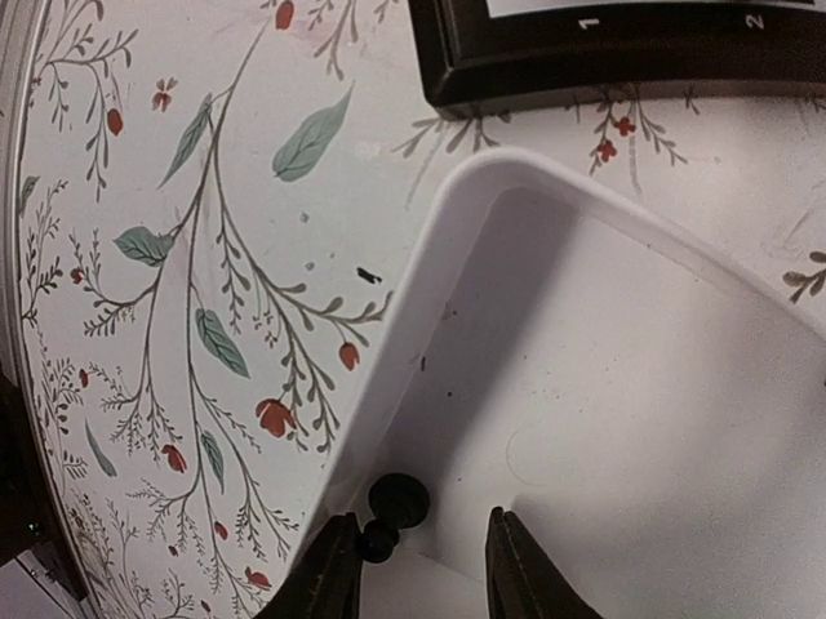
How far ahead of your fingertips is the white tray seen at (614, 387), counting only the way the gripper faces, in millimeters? Roughly 10 millimeters ahead of the tips.
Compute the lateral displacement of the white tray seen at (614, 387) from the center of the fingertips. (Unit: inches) That's 1.7 inches to the right.
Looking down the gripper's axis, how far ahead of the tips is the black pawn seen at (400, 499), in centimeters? I'd say 1.1 centimeters.
